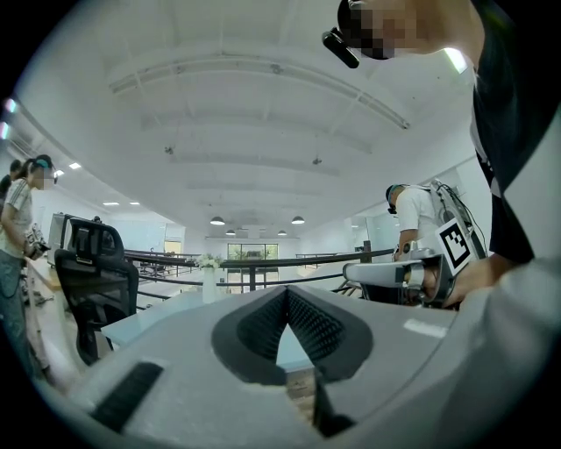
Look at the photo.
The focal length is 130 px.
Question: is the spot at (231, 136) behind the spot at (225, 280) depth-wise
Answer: no

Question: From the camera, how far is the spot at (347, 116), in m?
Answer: 2.16 m

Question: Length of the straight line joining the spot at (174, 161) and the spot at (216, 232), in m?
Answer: 4.04 m

